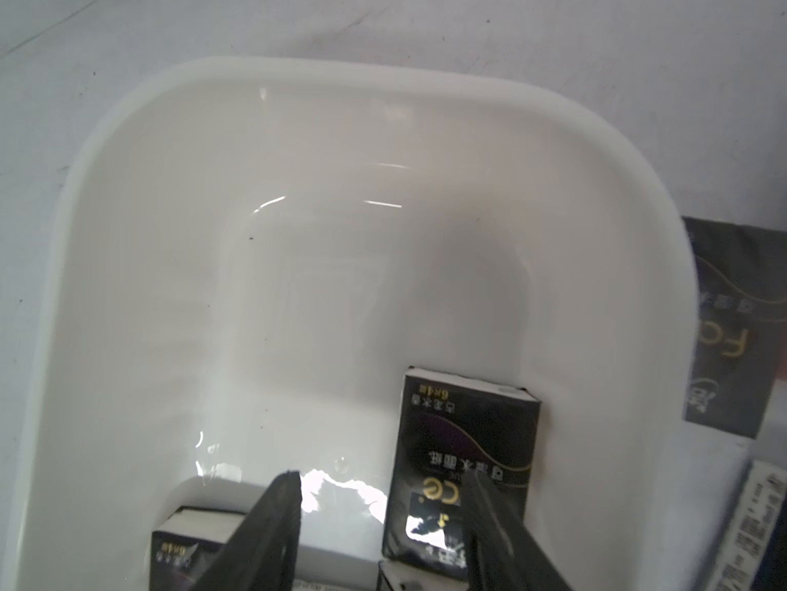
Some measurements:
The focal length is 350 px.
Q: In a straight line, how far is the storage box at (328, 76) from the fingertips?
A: 102 mm away.
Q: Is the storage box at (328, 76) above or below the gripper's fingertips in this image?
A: The storage box at (328, 76) appears above the gripper's fingertips in the image.
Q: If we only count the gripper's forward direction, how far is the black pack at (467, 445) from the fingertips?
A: That'd be 22 mm.
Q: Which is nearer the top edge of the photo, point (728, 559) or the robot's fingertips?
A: The robot's fingertips are nearer the top of the photo than point (728, 559).
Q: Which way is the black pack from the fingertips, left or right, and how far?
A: 28 mm right, roughly.
